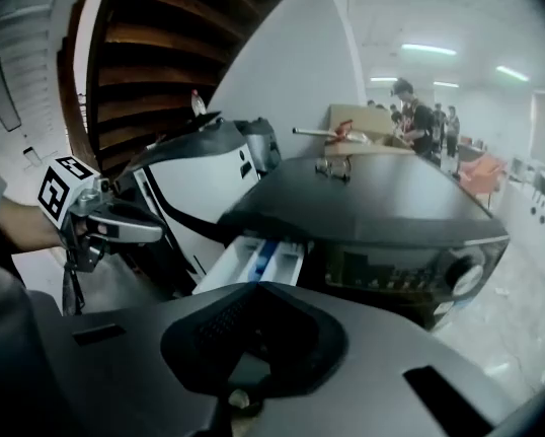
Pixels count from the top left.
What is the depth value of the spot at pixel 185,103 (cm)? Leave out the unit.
116.7
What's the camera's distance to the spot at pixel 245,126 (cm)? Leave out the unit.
103.4
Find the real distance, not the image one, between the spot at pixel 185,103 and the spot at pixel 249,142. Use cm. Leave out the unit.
93.6
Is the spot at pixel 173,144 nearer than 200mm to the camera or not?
Nope
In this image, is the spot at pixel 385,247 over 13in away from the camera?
Nope
